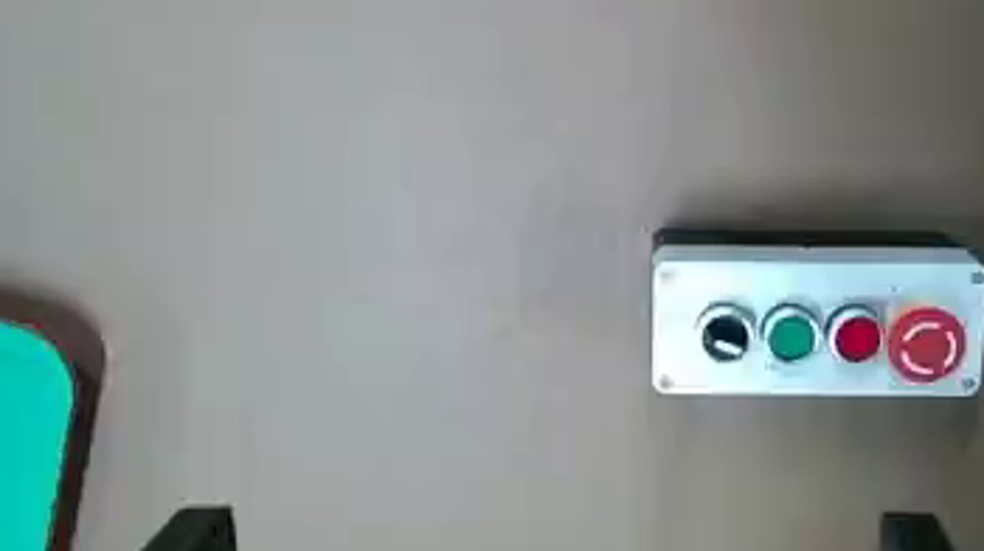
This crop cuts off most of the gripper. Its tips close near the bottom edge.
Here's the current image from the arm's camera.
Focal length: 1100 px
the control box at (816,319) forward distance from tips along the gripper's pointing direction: 393 mm
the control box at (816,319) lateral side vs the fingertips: right
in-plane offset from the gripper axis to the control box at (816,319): 99 mm right, 72 mm down
